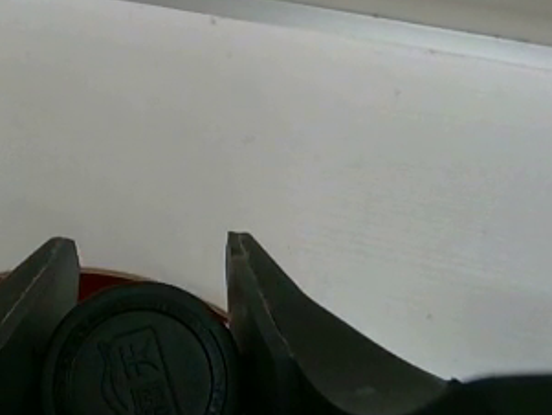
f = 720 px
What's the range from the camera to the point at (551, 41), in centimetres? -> About 46.6cm
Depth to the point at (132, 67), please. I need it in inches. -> About 16.5in
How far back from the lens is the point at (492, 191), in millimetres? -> About 413mm
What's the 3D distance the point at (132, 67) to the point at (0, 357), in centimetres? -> About 35.4cm
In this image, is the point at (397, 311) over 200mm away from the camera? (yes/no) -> Yes
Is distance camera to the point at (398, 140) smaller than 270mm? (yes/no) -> No
